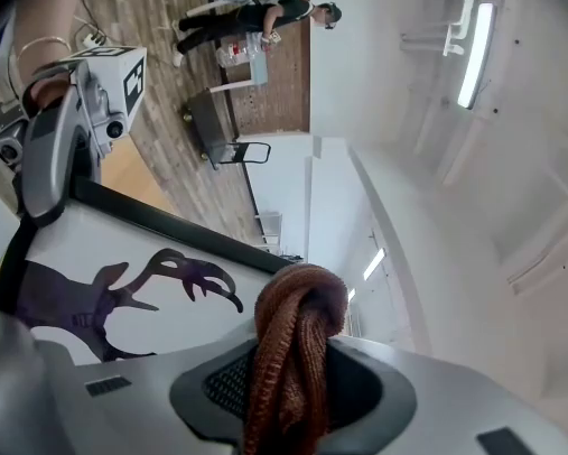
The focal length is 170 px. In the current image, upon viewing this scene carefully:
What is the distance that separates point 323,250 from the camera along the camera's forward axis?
5.688 metres

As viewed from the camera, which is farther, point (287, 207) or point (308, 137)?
point (287, 207)

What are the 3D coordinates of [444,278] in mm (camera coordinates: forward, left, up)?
(1049, -1350, -390)

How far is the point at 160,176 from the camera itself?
1517 mm

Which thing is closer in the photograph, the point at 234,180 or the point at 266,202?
the point at 234,180

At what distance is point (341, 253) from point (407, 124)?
431.6 cm

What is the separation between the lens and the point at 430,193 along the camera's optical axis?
1.811m

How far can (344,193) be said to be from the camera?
4006 mm

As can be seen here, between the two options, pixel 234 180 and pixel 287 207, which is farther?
pixel 287 207

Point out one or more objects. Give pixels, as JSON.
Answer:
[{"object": "cloth", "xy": [292, 353]}]

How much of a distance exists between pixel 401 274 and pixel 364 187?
4.581 ft

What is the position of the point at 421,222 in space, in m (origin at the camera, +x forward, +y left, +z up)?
(1.493, -1.446, 0.092)

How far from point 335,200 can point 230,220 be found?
2.579m

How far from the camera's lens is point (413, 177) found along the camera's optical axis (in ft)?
6.784

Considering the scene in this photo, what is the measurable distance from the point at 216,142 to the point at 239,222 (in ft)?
5.914

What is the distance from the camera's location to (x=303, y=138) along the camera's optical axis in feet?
10.463

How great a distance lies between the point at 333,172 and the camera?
3636 millimetres

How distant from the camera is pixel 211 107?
193.7 cm
